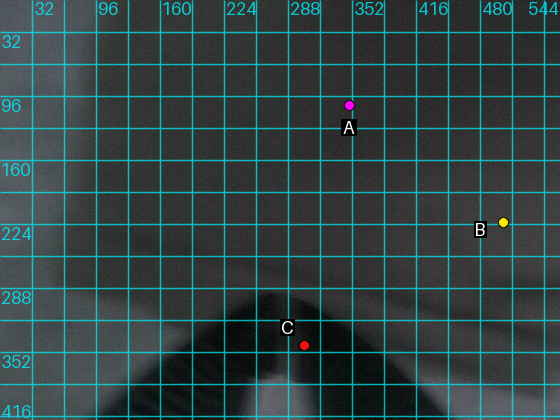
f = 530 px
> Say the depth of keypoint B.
About 16.7cm.
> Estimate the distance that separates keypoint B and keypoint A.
About 6.5cm.
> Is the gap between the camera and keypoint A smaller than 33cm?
Yes.
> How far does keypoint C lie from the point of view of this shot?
About 11.8cm.
